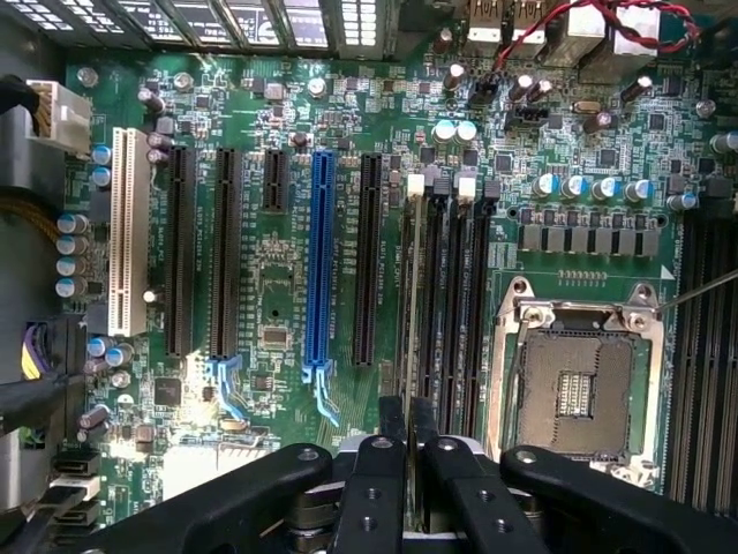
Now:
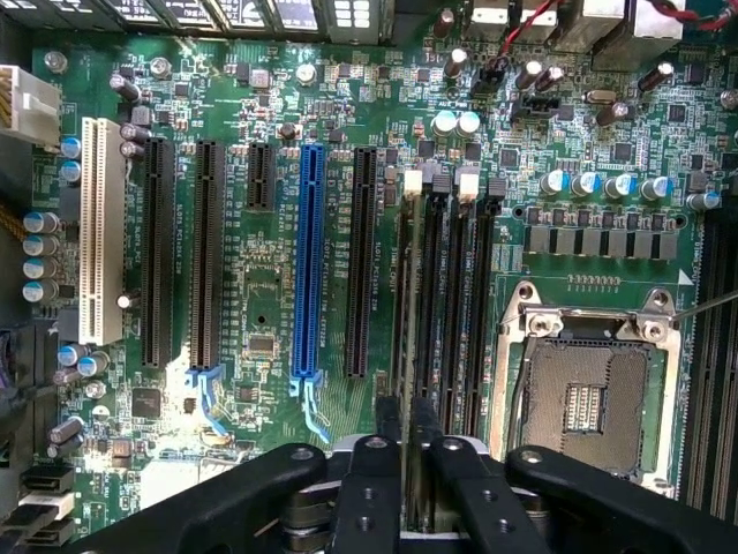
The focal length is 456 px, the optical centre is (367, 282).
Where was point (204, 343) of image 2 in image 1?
[223, 334]
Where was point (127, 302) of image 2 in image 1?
[152, 297]
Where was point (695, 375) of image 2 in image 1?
[678, 363]
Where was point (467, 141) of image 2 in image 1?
[465, 148]
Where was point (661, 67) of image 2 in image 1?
[640, 80]
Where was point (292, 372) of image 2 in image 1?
[304, 361]
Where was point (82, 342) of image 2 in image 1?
[111, 333]
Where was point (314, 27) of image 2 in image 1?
[324, 44]
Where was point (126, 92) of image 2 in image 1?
[152, 104]
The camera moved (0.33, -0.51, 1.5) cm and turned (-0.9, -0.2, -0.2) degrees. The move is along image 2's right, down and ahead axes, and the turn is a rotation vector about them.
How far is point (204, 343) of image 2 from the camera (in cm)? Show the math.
Same point in image 1: (223, 334)
Lens distortion: small
Corrected for the turn = (223, 334) rotated by (0.9, 0.2, 0.2) degrees = (225, 326)
Disparity in x = 225 − 204 = 21 px
Pixels from centre = 225 − 367 = -142 px
Depth = (focal length × move right − pixels from centre × move ahead) ÷ disparity = (456 × 0.33 − (-142) × 1.5) ÷ 21 = (150.48 − (-213)) ÷ 21 = 363.48 ÷ 21 = 17.3 cm
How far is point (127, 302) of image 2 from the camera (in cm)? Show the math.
Same point in image 1: (152, 297)
Lens distortion: small
Corrected for the turn = (152, 297) rotated by (0.9, 0.2, 0.2) degrees = (154, 289)
Disparity in x = 154 − 127 = 27 px
Pixels from centre = 154 − 367 = -213 px
Depth = (focal length × move right − pixels from centre × move ahead) ÷ disparity = (456 × 0.33 − (-213) × 1.5) ÷ 27 = (150.48 − (-319.5)) ÷ 27 = 469.98 ÷ 27 = 17.4 cm
